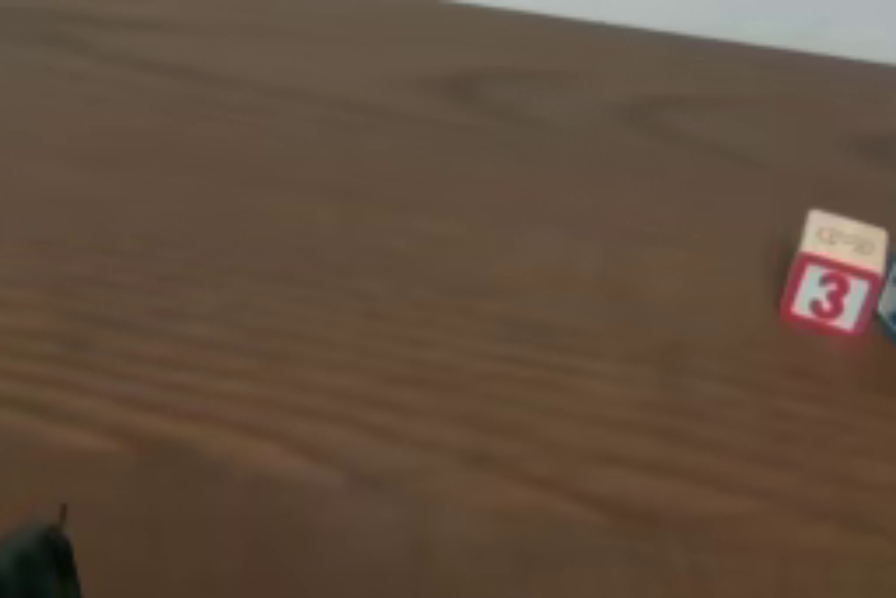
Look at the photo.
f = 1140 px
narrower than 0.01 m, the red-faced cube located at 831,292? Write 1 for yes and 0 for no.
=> 0
